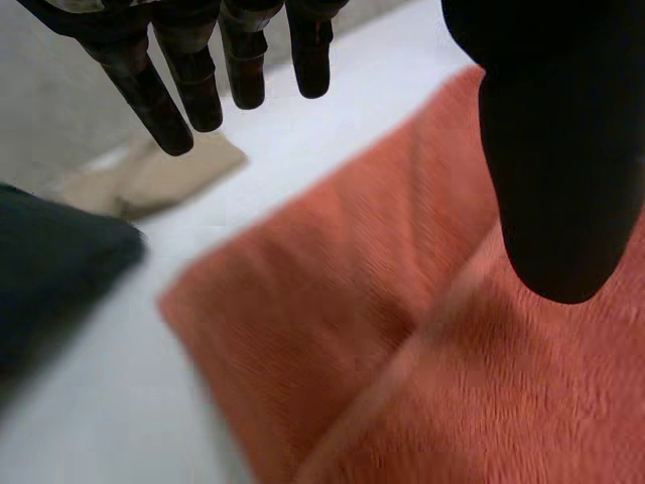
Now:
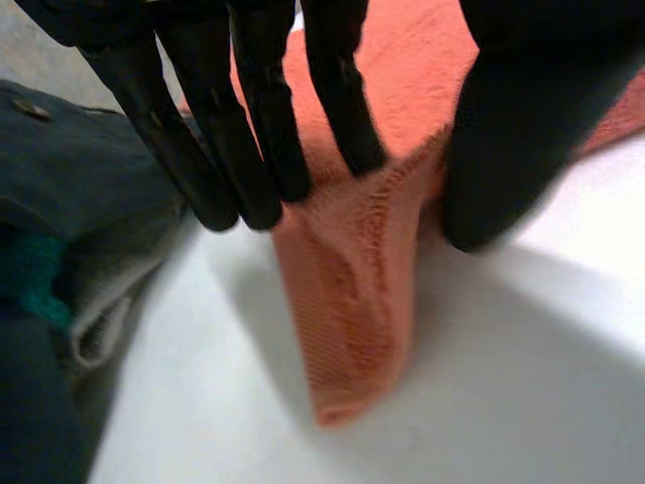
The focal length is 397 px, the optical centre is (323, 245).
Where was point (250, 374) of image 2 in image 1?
out of view
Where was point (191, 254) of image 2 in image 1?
[54, 390]
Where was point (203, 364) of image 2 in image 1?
out of view
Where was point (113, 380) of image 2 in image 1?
out of view
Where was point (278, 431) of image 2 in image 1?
out of view
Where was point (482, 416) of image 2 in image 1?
out of view
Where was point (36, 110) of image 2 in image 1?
out of view
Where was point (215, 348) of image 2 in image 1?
out of view
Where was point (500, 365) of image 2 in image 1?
out of view
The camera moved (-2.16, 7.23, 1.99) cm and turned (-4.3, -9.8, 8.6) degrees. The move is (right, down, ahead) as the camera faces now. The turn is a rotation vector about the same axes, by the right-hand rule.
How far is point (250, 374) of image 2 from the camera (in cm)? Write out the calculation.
Match in image 1: out of view, so can't triangulate
Depth ≈ 15.0 cm
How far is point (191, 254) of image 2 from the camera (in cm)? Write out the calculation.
Match in image 1: (54, 390)
Lens distortion: small
Corrected for the turn = (54, 390) rotated by (4.3, 9.8, -8.6) degrees = (168, 376)
Disparity in y = 376 - 254 = 122 px
Pixels from centre = 376 - 245 = 131 px
Depth = (focal length * move down - pixels from centre * move ahead) / disparity = (397 * 7.23 - 131 * 1.99) / 122 = (2870.31 - 260.69) / 122 = 2609.62 / 122 = 21.4 cm
